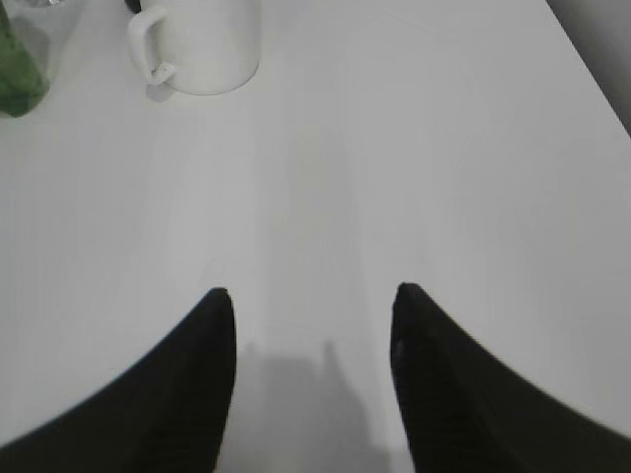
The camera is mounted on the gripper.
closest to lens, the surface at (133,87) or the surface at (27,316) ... surface at (27,316)
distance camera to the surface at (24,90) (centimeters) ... 37.5
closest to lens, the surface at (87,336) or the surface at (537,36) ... surface at (87,336)
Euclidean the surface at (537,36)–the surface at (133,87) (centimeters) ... 34.0
